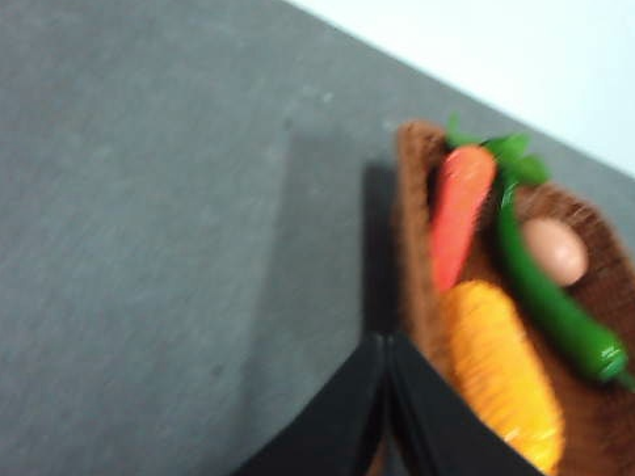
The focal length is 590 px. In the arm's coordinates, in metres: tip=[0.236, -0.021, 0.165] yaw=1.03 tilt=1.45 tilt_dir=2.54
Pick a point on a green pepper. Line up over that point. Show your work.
Green pepper: pixel (546, 297)
Spot straight below the gripper: below the picture
Error right in the picture: about 0.168 m
Error up in the picture: about 0.231 m
Picture right, in the arm's axes = (cos(yaw), sin(yaw)) = (cos(1.03), sin(1.03)) = (0.515, 0.857)
Picture up, in the arm's axes = (-sin(yaw), cos(yaw)) = (-0.857, 0.515)
Move = error right * picture right + error up * picture up = 0.168 * (0.515, 0.857) + 0.231 * (-0.857, 0.515) = (-0.111, 0.263) m
New position = tip + move = (0.236, -0.021) + (-0.111, 0.263) = (0.125, 0.242) m
Distance to move = sqrt((-0.111)^2 + 0.263^2) = 0.285 m
Lined up already (within 0.02 m)? 0.285 >= 0.02, so no
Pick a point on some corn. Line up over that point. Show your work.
Corn: pixel (505, 363)
Spot straight below the gripper: below the picture
Error right in the picture: about 0.092 m
Error up in the picture: about 0.104 m
Picture right, in the arm's axes = (cos(yaw), sin(yaw)) = (cos(1.03), sin(1.03)) = (0.515, 0.857)
Picture up, in the arm's axes = (-sin(yaw), cos(yaw)) = (-0.857, 0.515)
Move = error right * picture right + error up * picture up = 0.092 * (0.515, 0.857) + 0.104 * (-0.857, 0.515) = (-0.042, 0.132) m
New position = tip + move = (0.236, -0.021) + (-0.042, 0.132) = (0.194, 0.111) m
Distance to move = sqrt((-0.042)^2 + 0.132^2) = 0.139 m
Lined up already (within 0.02 m)? 0.139 >= 0.02, so no
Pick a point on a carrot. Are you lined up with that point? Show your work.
Carrot: pixel (459, 213)
Spot straight below the gripper: below the picture
Error right in the picture: about 0.088 m
Error up in the picture: about 0.243 m
Picture right, in the arm's axes = (cos(yaw), sin(yaw)) = (cos(1.03), sin(1.03)) = (0.515, 0.857)
Picture up, in the arm's axes = (-sin(yaw), cos(yaw)) = (-0.857, 0.515)
Move = error right * picture right + error up * picture up = 0.088 * (0.515, 0.857) + 0.243 * (-0.857, 0.515) = (-0.163, 0.201) m
New position = tip + move = (0.236, -0.021) + (-0.163, 0.201) = (0.073, 0.180) m
Distance to move = sqrt((-0.163)^2 + 0.201^2) = 0.259 m
Lined up (within 0.02 m)? 0.259 >= 0.02, so no
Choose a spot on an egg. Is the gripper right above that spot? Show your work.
Egg: pixel (554, 251)
Spot straight below the gripper: below the picture
Error right in the picture: about 0.178 m
Error up in the picture: about 0.277 m
Picture right, in the arm's axes = (cos(yaw), sin(yaw)) = (cos(1.03), sin(1.03)) = (0.515, 0.857)
Picture up, in the arm's axes = (-sin(yaw), cos(yaw)) = (-0.857, 0.515)
Move = error right * picture right + error up * picture up = 0.178 * (0.515, 0.857) + 0.277 * (-0.857, 0.515) = (-0.146, 0.295) m
New position = tip + move = (0.236, -0.021) + (-0.146, 0.295) = (0.090, 0.274) m
Distance to move = sqrt((-0.146)^2 + 0.295^2) = 0.329 m
Lined up (within 0.02 m)? 0.329 >= 0.02, so no
